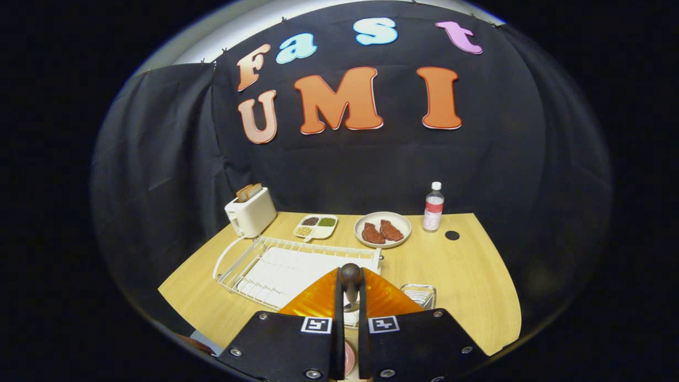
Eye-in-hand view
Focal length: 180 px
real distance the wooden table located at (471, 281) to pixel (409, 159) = 516 mm.
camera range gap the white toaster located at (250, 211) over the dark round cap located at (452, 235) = 119 mm.
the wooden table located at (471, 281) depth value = 301 mm.
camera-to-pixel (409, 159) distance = 631 mm.
